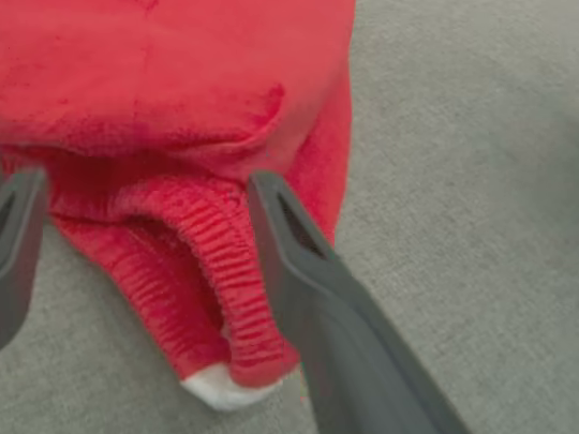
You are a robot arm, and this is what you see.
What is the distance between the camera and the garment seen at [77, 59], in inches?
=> 5.2 in
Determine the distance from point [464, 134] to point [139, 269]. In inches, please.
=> 7.1 in
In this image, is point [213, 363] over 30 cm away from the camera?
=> no
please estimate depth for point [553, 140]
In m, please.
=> 0.289 m
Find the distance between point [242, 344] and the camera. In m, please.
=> 0.128 m
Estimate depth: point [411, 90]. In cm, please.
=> 27.9 cm
